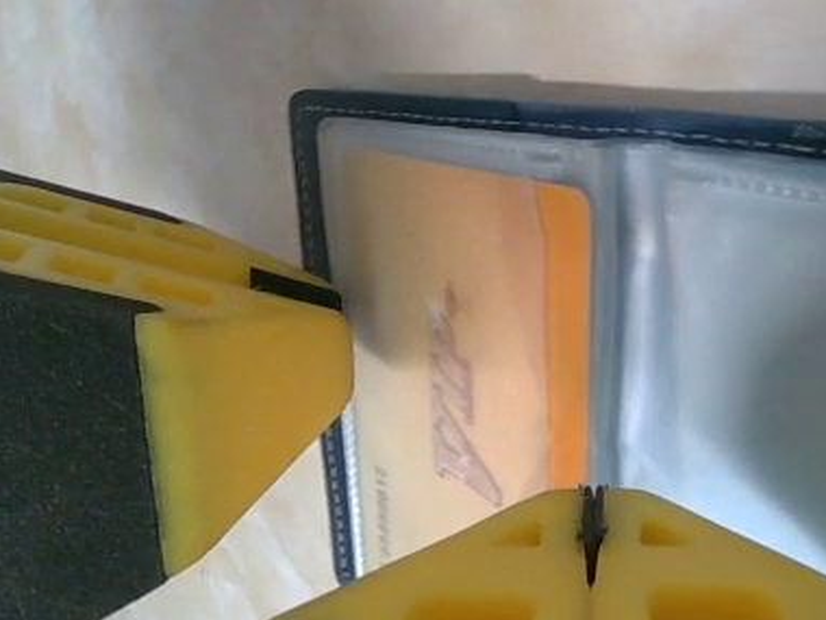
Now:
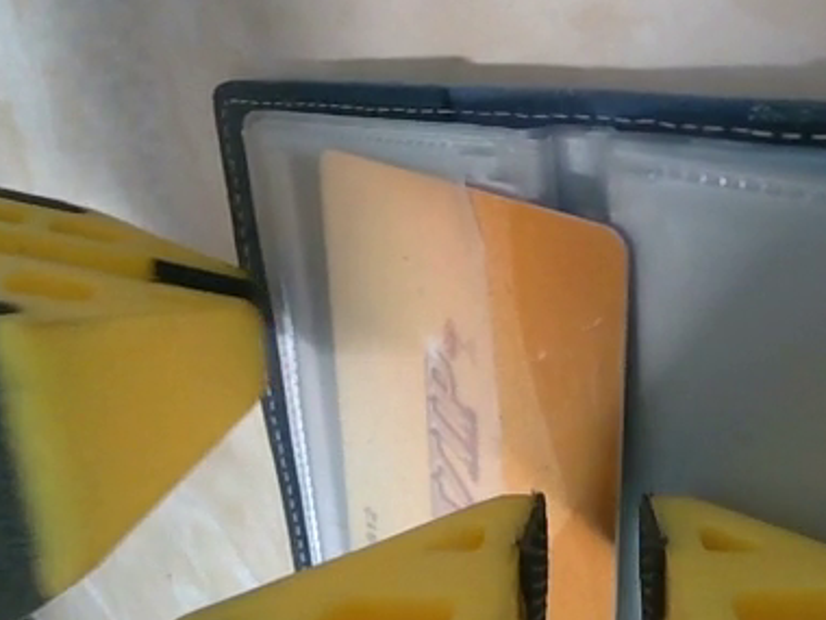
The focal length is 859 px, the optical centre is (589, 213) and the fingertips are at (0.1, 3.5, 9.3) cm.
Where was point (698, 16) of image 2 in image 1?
[800, 64]
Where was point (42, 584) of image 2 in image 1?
[165, 562]
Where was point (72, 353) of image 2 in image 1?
[204, 350]
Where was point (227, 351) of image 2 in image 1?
[322, 354]
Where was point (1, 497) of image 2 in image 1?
[137, 479]
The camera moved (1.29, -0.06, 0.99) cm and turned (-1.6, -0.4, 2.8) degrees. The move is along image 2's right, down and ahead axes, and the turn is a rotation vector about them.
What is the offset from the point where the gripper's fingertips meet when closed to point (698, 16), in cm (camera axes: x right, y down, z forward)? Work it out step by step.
Same point in image 1: (800, 64)
Lens distortion: small
Corrected for the turn = (800, 64) rotated by (1.6, 0.4, -2.8) degrees = (799, 29)
Shift in x = 799 - 698 = 101 px
Pixels from centre = 799 - 589 = 210 px
Depth = (focal length · move right - pixels from centre · move ahead) / shift = (859 · 1.29 - 210 · 0.99) / 101 = (1108.11 - 207.9) / 101 = 900.21 / 101 = 8.9 cm
Right of the camera = (x - centre x) · depth / focal length = (698 - 589) · 8.9 / 859 = 1.1 cm
Down from the camera = (y - centre y) · depth / focal length = (16 - 213) · 8.9 / 859 = -2.0 cm
Offset = (right, down, depth) - fingertips = (1.1, -2.0, 8.9) - (0.1, 3.5, 9.3) = (1.0, -5.5, -0.4) cm
Between the fingers? no
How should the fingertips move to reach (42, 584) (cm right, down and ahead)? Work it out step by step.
Same point in image 1: (165, 562)
Lens distortion: small
Corrected for the turn = (165, 562) rotated by (1.6, 0.4, -2.8) degrees = (194, 553)
Shift in x = 194 - 42 = 152 px
Pixels from centre = 194 - 589 = -395 px
Depth = (focal length · move right - pixels from centre · move ahead) / shift = (859 · 1.29 - (-395) · 0.99) / 152 = (1108.11 - (-391.05)) / 152 = 1499.16 / 152 = 9.9 cm
Right of the camera = (x - centre x) · depth / focal length = (42 - 589) · 9.9 / 859 = -6.3 cm
Down from the camera = (y - centre y) · depth / focal length = (584 - 213) · 9.9 / 859 = 4.3 cm
Offset = (right, down, depth) - fingertips = (-6.3, 4.3, 9.9) - (0.1, 3.5, 9.3) = (-6.4, 0.8, 0.6) cm
Between the fingers? no
